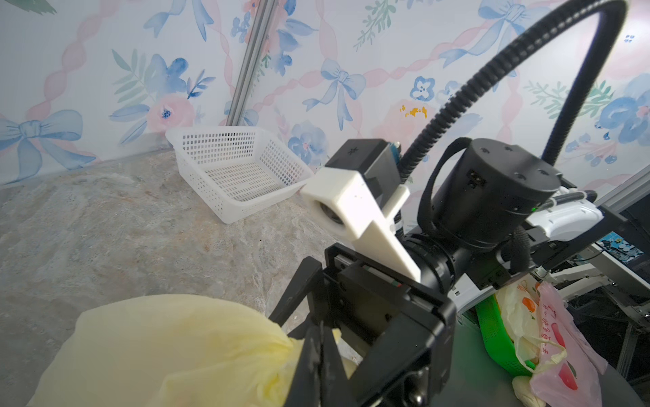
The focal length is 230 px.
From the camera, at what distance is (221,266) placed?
18.69 inches

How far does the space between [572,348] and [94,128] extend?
4.378ft

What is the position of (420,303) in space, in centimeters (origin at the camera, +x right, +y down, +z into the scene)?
(5.4, 4.8, 12.3)

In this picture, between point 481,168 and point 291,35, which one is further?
point 291,35

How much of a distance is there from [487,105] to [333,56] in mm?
432

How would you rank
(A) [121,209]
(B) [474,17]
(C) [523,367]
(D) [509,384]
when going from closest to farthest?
(A) [121,209] → (B) [474,17] → (C) [523,367] → (D) [509,384]

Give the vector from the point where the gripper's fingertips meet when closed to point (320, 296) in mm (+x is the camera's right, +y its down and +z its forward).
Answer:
(0, 12, 76)

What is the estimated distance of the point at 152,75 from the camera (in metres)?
0.515

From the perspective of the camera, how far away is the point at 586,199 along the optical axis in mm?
263

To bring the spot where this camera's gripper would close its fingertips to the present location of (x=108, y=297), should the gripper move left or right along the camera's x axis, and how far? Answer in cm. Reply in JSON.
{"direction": "left", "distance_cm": 32.4}

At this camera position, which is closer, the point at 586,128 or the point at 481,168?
the point at 481,168

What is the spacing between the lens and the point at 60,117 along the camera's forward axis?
41.6cm

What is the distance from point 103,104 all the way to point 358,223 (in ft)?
2.037

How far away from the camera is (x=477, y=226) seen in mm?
154

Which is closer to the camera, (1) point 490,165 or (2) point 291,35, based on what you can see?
(1) point 490,165

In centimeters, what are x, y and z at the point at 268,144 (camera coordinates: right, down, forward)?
(-17.7, -20.3, 78.6)

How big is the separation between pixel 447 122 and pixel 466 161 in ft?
0.175

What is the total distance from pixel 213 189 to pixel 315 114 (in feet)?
1.367

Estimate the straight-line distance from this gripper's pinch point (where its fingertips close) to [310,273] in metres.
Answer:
0.073

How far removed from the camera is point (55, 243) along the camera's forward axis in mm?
361

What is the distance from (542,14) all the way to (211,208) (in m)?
0.843

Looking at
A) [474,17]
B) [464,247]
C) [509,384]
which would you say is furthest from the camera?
[509,384]

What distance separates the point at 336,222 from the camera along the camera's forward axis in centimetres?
11.3

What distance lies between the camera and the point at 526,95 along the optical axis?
548mm

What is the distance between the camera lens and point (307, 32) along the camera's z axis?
66.3cm

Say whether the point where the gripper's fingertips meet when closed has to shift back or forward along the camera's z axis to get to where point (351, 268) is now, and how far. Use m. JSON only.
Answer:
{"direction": "forward", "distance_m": 0.055}

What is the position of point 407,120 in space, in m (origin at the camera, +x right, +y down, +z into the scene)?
(0.251, -0.234, 0.656)
